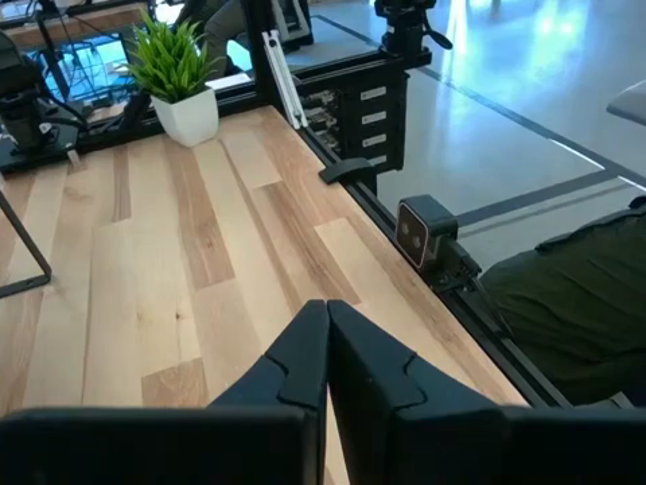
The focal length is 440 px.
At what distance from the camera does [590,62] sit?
3456 millimetres

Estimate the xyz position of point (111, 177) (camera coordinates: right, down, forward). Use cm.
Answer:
(-31.7, -9.7, 62.7)

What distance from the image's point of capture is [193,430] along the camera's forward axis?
1.35 inches

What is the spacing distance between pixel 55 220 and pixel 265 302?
13.52 inches

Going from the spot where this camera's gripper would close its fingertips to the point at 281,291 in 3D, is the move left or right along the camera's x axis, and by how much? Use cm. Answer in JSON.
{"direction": "left", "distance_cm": 4.0}

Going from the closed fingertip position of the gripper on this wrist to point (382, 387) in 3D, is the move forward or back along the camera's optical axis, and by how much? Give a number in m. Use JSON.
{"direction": "back", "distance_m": 0.045}

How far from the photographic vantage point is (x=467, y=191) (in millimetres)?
2257

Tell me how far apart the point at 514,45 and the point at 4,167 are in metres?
4.294

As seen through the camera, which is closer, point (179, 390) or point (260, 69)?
point (179, 390)

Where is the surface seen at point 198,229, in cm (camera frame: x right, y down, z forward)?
(-14.5, -1.5, 49.6)

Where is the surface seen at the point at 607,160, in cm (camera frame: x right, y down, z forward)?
(145.8, -41.8, 235.3)

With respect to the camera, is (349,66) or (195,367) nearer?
(195,367)

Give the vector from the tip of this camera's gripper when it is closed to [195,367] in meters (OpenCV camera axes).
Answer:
(-0.103, 0.079, 0.231)

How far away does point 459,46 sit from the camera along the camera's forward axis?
13.551ft

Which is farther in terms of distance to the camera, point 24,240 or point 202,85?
point 202,85

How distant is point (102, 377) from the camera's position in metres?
0.339

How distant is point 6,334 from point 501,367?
43.1 cm

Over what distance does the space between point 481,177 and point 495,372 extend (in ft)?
7.228

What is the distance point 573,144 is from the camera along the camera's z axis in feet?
8.282

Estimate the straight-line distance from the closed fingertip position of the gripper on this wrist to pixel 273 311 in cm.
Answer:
28.0

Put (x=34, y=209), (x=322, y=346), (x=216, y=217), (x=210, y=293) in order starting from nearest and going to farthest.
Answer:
(x=322, y=346) < (x=210, y=293) < (x=216, y=217) < (x=34, y=209)

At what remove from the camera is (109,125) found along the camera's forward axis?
0.720 metres

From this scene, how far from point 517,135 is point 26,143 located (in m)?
2.636

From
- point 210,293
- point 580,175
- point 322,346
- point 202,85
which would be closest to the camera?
point 322,346

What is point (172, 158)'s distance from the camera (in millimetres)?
651

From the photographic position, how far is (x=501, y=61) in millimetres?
3682

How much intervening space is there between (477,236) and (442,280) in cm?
169.8
